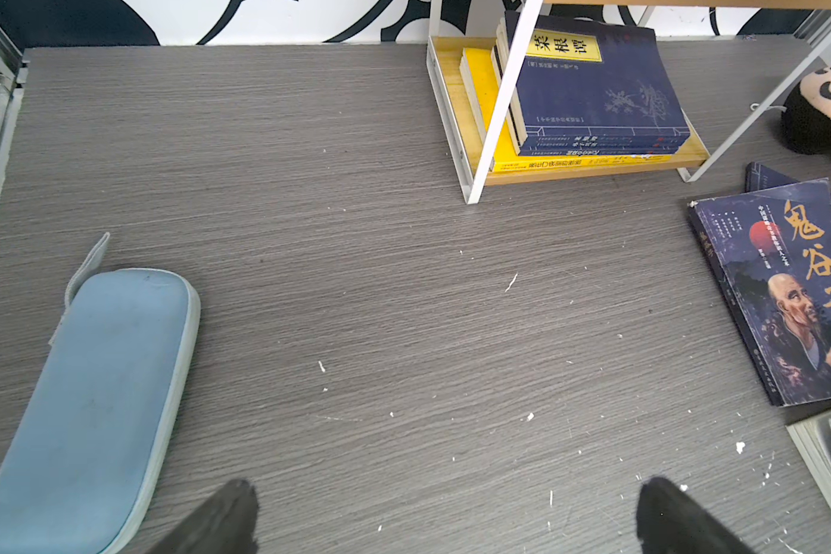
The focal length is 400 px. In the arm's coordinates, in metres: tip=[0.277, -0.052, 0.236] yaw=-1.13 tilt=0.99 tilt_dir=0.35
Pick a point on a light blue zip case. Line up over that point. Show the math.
Light blue zip case: at (94, 411)
Where the gripper would land: (399, 515)
Error right in the image ~ -0.195 m
Error up in the image ~ 0.055 m
Image right, in the arm's axes = (cos(yaw), sin(yaw)) = (cos(-1.13), sin(-1.13)) = (0.427, -0.904)
Image up, in the arm's axes = (-sin(yaw), cos(yaw)) = (0.904, 0.427)
Move = error right * image right + error up * image up = -0.195 * (0.427, -0.904) + 0.055 * (0.904, 0.427) = (-0.034, 0.200) m
Target = tip + move = (0.277, -0.052) + (-0.034, 0.200) = (0.243, 0.148) m
Length of the move = sqrt((-0.034)**2 + 0.200**2) = 0.203 m
Lined up before moving (within 0.02 m)? 0.203 >= 0.02, so no
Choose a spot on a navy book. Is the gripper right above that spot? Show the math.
Navy book: at (594, 82)
Where the gripper would land: (399, 515)
Error right in the image ~ 0.178 m
Error up in the image ~ 0.358 m
Image right, in the arm's axes = (cos(yaw), sin(yaw)) = (cos(-1.13), sin(-1.13)) = (0.427, -0.904)
Image up, in the arm's axes = (-sin(yaw), cos(yaw)) = (0.904, 0.427)
Move = error right * image right + error up * image up = 0.178 * (0.427, -0.904) + 0.358 * (0.904, 0.427) = (0.400, -0.008) m
Target = tip + move = (0.277, -0.052) + (0.400, -0.008) = (0.677, -0.060) m
Length of the move = sqrt(0.400**2 + (-0.008)**2) = 0.400 m
Lined up (within 0.02 m)? 0.400 >= 0.02, so no
